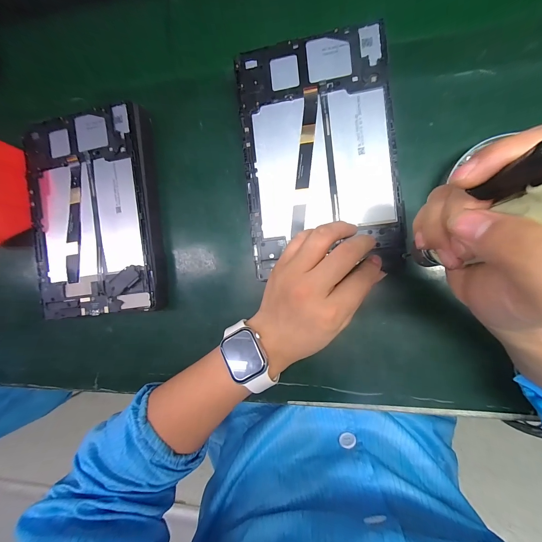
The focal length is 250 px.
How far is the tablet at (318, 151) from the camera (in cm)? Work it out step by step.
Edges: (365, 24), (390, 260)
Physical span ≈ 24.0 cm
Apparent span = √((390 − 365)² + (260 − 24)²) = 237 px
Distance = focal length × physical span / apparent span = 250 × 24.0 / 237 = 25.3 cm
